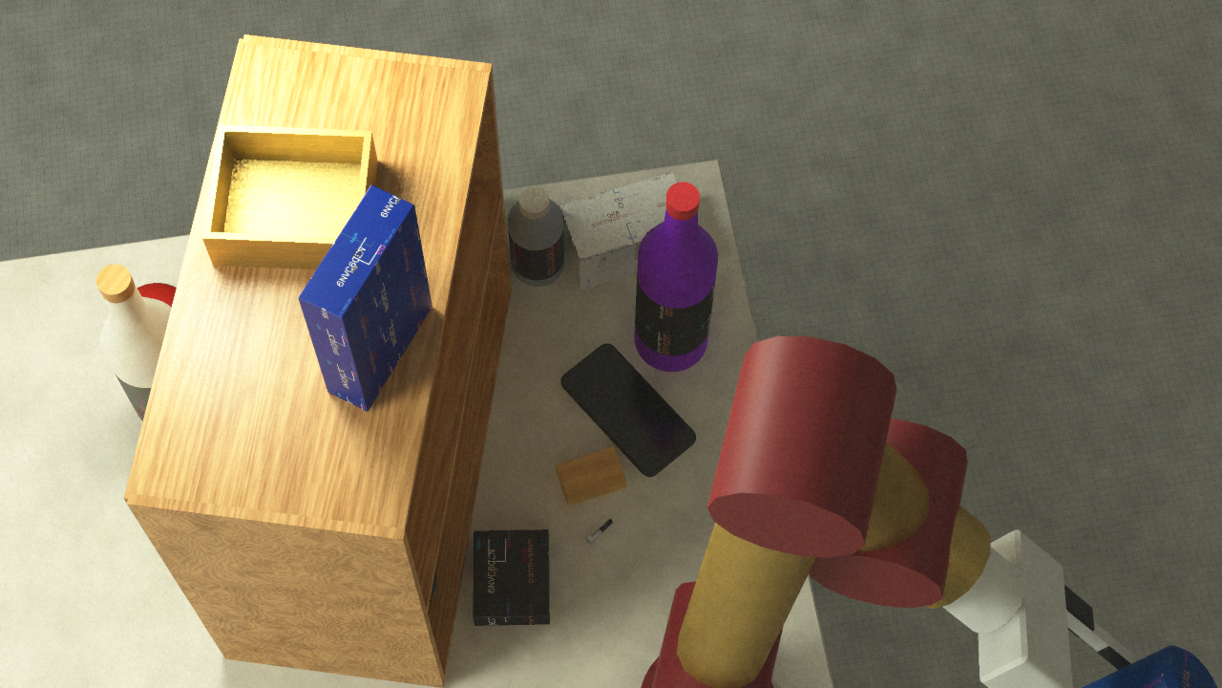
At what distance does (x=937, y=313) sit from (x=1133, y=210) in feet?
1.193

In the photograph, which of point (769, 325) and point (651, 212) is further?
point (769, 325)

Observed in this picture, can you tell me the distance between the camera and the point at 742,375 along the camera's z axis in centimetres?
122.7

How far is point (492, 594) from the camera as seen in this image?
1.867m

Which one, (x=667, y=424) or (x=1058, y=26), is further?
(x=1058, y=26)

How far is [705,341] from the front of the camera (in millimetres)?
1982

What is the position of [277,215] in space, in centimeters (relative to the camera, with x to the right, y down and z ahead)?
(-27.0, -10.4, 157.5)

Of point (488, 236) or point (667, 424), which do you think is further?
point (667, 424)

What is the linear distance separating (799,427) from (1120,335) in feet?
6.158

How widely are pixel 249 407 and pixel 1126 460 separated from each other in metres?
1.692

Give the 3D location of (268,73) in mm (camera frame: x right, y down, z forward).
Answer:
(-287, -227, 1635)

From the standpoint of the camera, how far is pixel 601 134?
120.76 inches

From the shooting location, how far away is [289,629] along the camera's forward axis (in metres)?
1.739

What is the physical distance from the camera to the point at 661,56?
3128 millimetres

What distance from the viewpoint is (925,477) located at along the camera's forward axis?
1.370 metres

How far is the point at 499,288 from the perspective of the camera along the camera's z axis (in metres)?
2.011

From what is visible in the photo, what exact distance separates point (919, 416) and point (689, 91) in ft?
2.125
